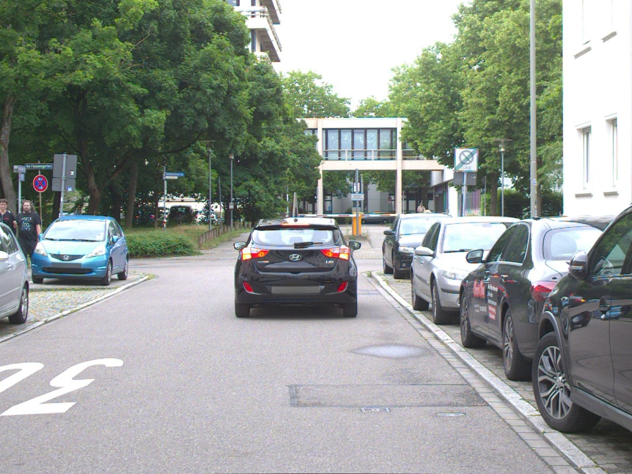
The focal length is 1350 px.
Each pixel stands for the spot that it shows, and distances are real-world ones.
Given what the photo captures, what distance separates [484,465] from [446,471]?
0.30 metres

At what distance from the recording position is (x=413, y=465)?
27.3 feet

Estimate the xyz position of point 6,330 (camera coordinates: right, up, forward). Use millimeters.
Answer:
(-4338, -1301, 18974)

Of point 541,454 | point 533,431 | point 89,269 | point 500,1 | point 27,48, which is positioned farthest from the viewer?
point 500,1

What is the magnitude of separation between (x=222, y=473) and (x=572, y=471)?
207 centimetres

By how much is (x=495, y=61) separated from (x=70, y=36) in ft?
85.8

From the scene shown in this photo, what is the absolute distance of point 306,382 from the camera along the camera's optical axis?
12.1 metres

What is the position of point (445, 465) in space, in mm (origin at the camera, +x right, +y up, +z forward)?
(782, -1371, 8180)

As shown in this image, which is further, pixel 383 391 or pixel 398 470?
pixel 383 391

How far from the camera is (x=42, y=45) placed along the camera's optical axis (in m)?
48.5

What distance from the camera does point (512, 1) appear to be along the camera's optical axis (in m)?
73.3

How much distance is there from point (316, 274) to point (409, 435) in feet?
30.6

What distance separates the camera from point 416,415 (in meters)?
10.2

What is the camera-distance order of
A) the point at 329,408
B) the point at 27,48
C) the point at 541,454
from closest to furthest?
the point at 541,454, the point at 329,408, the point at 27,48

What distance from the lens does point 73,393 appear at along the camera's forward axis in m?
11.7

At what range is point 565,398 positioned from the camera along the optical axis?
363 inches

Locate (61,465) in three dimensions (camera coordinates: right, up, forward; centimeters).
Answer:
(-157, -140, 834)

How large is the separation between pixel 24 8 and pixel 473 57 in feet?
108

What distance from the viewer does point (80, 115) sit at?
5255cm

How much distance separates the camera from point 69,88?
46.6 m

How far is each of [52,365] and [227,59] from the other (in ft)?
129

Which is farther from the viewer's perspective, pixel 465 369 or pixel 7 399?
pixel 465 369

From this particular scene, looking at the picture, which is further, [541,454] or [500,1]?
[500,1]
